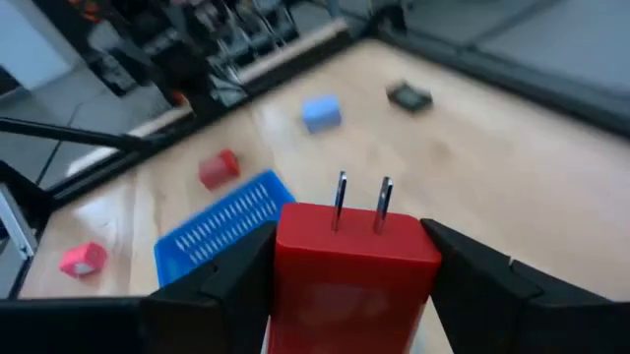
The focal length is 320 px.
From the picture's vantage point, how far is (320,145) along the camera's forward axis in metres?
0.455

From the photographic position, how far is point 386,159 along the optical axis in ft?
1.275

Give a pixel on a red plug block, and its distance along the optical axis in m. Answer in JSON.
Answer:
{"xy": [355, 265], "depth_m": 0.082}

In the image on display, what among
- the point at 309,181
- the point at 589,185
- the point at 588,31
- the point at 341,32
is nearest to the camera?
the point at 589,185

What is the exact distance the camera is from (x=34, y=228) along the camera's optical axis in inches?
21.61

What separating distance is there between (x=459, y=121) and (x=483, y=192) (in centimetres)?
11.7

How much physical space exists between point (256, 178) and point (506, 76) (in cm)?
33.8

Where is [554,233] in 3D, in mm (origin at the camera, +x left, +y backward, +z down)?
(-198, -261, 45)

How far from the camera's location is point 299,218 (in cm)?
9.4

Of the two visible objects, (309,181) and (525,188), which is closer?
(525,188)

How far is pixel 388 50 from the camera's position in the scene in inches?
22.90

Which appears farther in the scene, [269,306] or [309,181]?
[309,181]

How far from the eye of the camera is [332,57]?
641 mm

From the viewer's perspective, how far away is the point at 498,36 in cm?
201.1

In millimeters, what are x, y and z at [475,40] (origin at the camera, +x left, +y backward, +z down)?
(-1054, -2076, -916)

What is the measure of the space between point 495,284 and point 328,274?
0.128ft

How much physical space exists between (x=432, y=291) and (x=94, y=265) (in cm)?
47.0

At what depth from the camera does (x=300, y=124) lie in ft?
1.670
